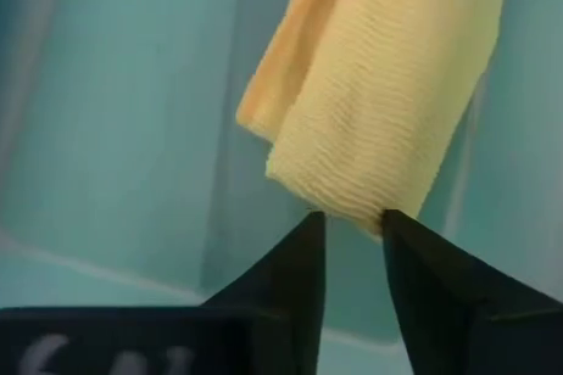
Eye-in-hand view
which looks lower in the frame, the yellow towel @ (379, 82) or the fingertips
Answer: the fingertips
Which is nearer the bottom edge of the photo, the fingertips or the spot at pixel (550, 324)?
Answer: the spot at pixel (550, 324)
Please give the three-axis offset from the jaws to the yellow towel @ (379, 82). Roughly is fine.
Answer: 6 mm right, 39 mm up and 6 mm forward
